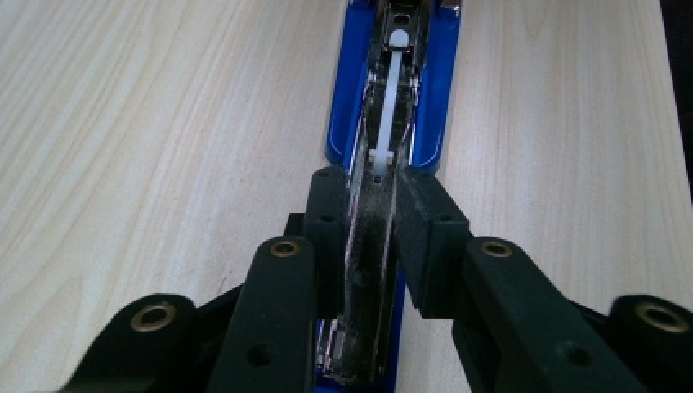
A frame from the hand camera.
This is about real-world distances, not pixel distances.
[INFO] the point at (525, 48) distance from the point at (242, 74): 14.3 centimetres
[INFO] distance from camera to the point at (479, 346): 6.9 centimetres
[INFO] range the point at (479, 346) to the point at (79, 120): 19.7 centimetres
[INFO] depth to the point at (79, 120): 17.0 centimetres
[INFO] nearest to cam (the point at (468, 298)|the point at (48, 182)): the point at (468, 298)
[INFO] distance from camera to the point at (242, 74): 17.7 centimetres
[INFO] the point at (525, 48) camera range: 17.9 centimetres
[INFO] the point at (652, 176) depth value: 15.1 centimetres
